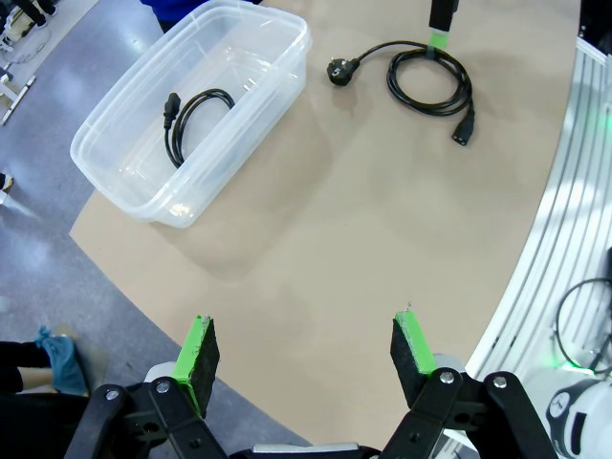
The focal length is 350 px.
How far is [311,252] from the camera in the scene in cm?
42.7

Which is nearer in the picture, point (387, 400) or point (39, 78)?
point (387, 400)

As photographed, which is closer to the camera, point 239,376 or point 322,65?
point 239,376

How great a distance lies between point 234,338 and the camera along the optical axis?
0.410 m

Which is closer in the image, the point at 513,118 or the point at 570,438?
the point at 570,438

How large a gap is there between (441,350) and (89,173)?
478mm

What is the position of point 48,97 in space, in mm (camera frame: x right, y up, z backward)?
(-2000, 1082, -2012)

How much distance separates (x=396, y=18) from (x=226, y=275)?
52.2 cm

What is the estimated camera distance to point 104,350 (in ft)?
4.476

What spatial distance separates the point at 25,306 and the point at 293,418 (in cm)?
198.7

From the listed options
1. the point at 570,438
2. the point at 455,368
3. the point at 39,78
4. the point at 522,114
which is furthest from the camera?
the point at 39,78

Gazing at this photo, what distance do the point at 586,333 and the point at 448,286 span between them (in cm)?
36.8

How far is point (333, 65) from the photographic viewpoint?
0.465 m

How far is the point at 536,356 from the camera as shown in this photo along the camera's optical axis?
47.2 centimetres

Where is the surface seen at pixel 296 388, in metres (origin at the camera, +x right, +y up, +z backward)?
(-0.010, -0.181, -0.384)

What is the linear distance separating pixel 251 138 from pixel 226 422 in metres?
1.109

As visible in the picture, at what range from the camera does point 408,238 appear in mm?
415

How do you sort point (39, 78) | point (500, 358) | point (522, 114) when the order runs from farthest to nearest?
point (39, 78)
point (500, 358)
point (522, 114)

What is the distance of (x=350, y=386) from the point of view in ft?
1.236

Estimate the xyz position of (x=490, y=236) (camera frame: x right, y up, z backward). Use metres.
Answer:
(0.237, -0.001, -0.401)

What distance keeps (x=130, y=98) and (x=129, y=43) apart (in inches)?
85.78

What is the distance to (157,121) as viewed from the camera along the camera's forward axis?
498mm

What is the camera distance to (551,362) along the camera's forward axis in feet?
1.490
